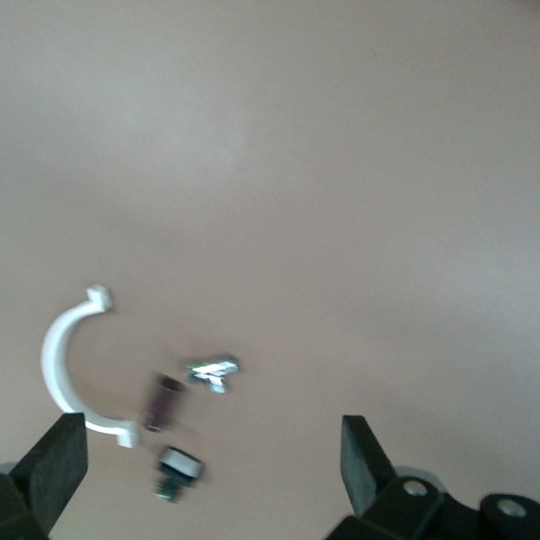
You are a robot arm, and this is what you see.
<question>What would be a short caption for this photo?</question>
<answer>Small parts near a robot gripper</answer>
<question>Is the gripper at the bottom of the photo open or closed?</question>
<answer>Open</answer>
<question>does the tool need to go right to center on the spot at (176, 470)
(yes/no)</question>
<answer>no</answer>
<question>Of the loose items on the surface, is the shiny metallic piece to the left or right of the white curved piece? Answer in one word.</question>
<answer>Right</answer>
